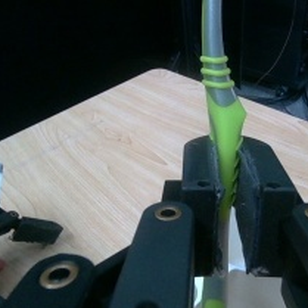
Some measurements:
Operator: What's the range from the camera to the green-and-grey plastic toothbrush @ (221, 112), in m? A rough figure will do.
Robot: Estimated at 0.09 m.
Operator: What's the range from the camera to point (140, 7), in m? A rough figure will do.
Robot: Estimated at 1.26 m.
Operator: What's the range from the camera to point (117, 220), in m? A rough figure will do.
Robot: Estimated at 0.36 m.
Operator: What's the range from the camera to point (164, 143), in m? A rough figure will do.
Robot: Estimated at 0.45 m.
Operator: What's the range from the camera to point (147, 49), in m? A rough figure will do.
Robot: Estimated at 1.36 m.
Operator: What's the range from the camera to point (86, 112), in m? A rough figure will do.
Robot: Estimated at 0.54 m.
